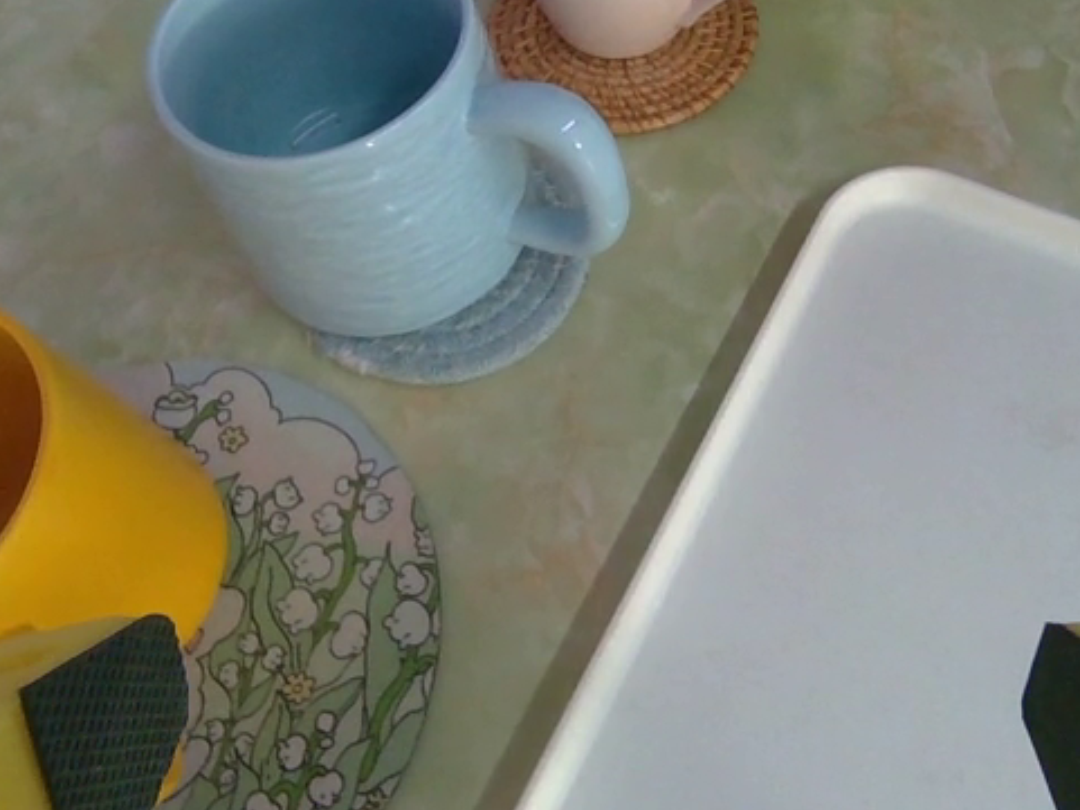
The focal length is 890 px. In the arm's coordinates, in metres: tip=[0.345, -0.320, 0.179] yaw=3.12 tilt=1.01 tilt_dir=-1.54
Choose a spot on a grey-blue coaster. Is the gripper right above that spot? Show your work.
Grey-blue coaster: pixel (481, 324)
Spot straight below the gripper: (644, 730)
Error right in the picture ≈ -0.052 m
Error up in the picture ≈ 0.122 m
Picture right, in the arm's axes = (cos(yaw), sin(yaw)) = (cos(3.12), sin(3.12)) = (-1.000, 0.022)
Picture up, in the arm's axes = (-sin(yaw), cos(yaw)) = (-0.022, -1.000)
Move = error right * picture right + error up * picture up = -0.052 * (-1.000, 0.022) + 0.122 * (-0.022, -1.000) = (0.049, -0.123) m
Target = tip + move = (0.345, -0.320) + (0.049, -0.123) = (0.394, -0.443) m
Distance to move = sqrt(0.049^2 + (-0.123)^2) = 0.132 m
Lined up (within 0.02 m)? 0.132 >= 0.02, so no
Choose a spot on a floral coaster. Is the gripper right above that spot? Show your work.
Floral coaster: pixel (301, 629)
Spot straight below the gripper: (644, 730)
Error right in the picture ≈ -0.098 m
Error up in the picture ≈ 0.025 m
Picture right, in the arm's axes = (cos(yaw), sin(yaw)) = (cos(3.12), sin(3.12)) = (-1.000, 0.022)
Picture up, in the arm's axes = (-sin(yaw), cos(yaw)) = (-0.022, -1.000)
Move = error right * picture right + error up * picture up = -0.098 * (-1.000, 0.022) + 0.025 * (-0.022, -1.000) = (0.097, -0.027) m
Target = tip + move = (0.345, -0.320) + (0.097, -0.027) = (0.442, -0.347) m
Distance to move = sqrt(0.097^2 + (-0.027)^2) = 0.101 m
Lined up (within 0.02 m)? 0.101 >= 0.02, so no
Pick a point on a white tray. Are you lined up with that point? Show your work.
White tray: pixel (995, 539)
Spot straight below the gripper: (644, 730)
Error right in the picture ≈ 0.102 m
Error up in the picture ≈ 0.051 m
Picture right, in the arm's axes = (cos(yaw), sin(yaw)) = (cos(3.12), sin(3.12)) = (-1.000, 0.022)
Picture up, in the arm's axes = (-sin(yaw), cos(yaw)) = (-0.022, -1.000)
Move = error right * picture right + error up * picture up = 0.102 * (-1.000, 0.022) + 0.051 * (-0.022, -1.000) = (-0.103, -0.049) m
Target = tip + move = (0.345, -0.320) + (-0.103, -0.049) = (0.242, -0.369) m
Distance to move = sqrt((-0.103)^2 + (-0.049)^2) = 0.114 m
Lined up (within 0.02 m)? 0.114 >= 0.02, so no
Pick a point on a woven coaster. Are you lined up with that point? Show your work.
Woven coaster: pixel (647, 66)
Spot straight below the gripper: (644, 730)
Error right in the picture ≈ 0.004 m
Error up in the picture ≈ 0.232 m
Picture right, in the arm's axes = (cos(yaw), sin(yaw)) = (cos(3.12), sin(3.12)) = (-1.000, 0.022)
Picture up, in the arm's axes = (-sin(yaw), cos(yaw)) = (-0.022, -1.000)
Move = error right * picture right + error up * picture up = 0.004 * (-1.000, 0.022) + 0.232 * (-0.022, -1.000) = (-0.009, -0.232) m
Target = tip + move = (0.345, -0.320) + (-0.009, -0.232) = (0.336, -0.552) m
Distance to move = sqrt((-0.009)^2 + (-0.232)^2) = 0.232 m
Lined up (within 0.02 m)? 0.232 >= 0.02, so no
